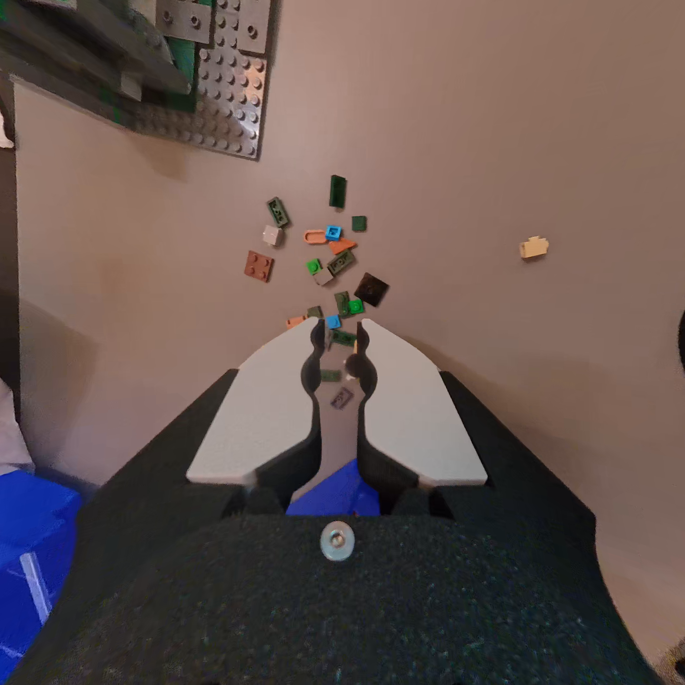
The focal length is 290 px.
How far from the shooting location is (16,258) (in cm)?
22.2

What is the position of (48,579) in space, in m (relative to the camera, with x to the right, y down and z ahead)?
(-0.236, 0.190, 0.231)

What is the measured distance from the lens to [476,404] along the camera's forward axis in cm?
8.3

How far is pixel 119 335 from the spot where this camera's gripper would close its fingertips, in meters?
0.19

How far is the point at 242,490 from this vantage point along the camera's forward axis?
6.1cm

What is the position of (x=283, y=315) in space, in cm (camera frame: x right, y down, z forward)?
(-4.0, -1.8, 19.6)

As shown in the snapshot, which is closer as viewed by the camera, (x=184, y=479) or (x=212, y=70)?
(x=184, y=479)

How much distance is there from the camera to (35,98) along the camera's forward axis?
186 mm

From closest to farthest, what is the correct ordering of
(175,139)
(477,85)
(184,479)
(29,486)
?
(184,479) < (477,85) < (175,139) < (29,486)

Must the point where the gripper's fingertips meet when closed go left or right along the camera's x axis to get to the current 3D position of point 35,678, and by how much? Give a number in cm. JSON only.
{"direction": "left", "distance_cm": 3.9}

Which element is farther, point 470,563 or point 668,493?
point 668,493

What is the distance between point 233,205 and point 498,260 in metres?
0.16

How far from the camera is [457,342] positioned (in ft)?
0.59

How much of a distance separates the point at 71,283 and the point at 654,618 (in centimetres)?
49.2

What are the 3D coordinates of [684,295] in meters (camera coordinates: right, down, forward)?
(0.180, -0.024, 0.151)

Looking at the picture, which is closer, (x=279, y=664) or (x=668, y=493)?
(x=279, y=664)

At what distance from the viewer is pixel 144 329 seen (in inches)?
8.63

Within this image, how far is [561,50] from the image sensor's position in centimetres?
13.5

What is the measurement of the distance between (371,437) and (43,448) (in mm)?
365

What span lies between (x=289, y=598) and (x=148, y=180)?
9.28 inches

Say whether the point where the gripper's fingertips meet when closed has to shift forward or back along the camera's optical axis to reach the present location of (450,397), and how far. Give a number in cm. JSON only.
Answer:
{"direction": "back", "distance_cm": 5.9}

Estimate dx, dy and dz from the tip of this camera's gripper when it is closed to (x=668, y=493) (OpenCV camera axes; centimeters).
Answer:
(20.5, 10.3, 3.6)

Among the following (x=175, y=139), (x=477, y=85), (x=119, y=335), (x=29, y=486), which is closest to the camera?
(x=477, y=85)

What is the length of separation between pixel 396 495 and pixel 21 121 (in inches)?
12.50

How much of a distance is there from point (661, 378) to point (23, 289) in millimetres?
445

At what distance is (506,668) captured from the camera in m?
0.04

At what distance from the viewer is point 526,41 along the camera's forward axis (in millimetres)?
136
